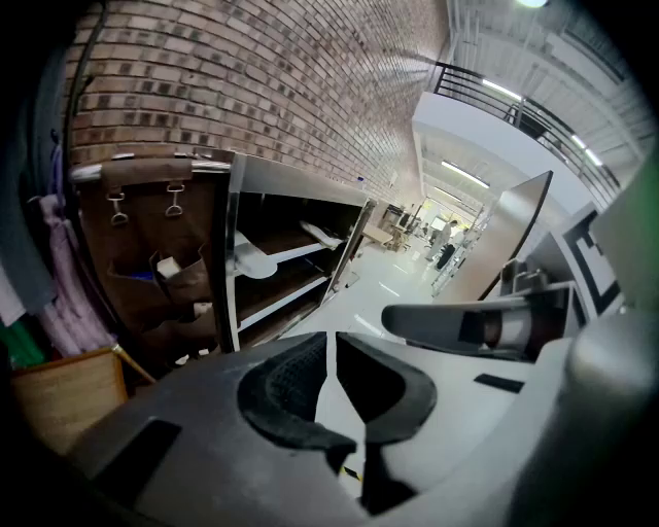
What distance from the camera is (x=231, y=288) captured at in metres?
0.408

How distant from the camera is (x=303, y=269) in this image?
3.573 ft

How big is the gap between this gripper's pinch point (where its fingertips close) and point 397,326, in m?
0.063

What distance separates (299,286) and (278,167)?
703 millimetres

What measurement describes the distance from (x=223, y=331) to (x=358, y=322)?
53.41 inches

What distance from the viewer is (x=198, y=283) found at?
0.982 feet

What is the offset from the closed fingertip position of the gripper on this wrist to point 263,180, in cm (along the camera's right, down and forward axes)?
(-16.6, -24.2, 21.2)

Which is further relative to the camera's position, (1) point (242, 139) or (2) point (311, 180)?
(1) point (242, 139)

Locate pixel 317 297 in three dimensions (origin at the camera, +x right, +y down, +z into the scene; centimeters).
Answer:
(-11.2, 30.8, 128.1)

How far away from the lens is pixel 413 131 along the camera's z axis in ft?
7.377

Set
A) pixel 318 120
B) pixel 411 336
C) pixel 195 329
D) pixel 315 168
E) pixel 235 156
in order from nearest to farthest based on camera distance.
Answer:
pixel 411 336 < pixel 235 156 < pixel 195 329 < pixel 318 120 < pixel 315 168

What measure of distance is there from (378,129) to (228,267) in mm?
2005

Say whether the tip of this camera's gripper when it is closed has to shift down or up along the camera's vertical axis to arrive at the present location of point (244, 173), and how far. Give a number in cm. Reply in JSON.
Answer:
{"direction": "up", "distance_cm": 23.9}

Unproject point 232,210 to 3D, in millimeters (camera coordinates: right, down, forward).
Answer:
(-218, -113, 301)

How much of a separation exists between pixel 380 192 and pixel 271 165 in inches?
104.74

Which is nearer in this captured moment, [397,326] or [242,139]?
[397,326]

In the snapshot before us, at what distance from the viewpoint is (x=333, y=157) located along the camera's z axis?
119.3cm

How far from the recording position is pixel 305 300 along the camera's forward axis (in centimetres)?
129.2

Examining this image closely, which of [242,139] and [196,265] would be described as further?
[242,139]

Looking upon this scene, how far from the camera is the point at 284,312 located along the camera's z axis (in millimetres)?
1097

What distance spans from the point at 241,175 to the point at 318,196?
280 millimetres

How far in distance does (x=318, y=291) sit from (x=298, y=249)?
0.678 meters

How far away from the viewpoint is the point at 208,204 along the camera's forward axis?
10.60 inches

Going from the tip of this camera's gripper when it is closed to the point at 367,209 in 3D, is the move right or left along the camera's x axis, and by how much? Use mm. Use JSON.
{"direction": "right", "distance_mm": 229}

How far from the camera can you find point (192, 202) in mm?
236

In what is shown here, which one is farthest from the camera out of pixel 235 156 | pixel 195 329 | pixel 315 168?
pixel 315 168

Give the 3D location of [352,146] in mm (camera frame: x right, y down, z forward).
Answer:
(208, -1103, 1286)
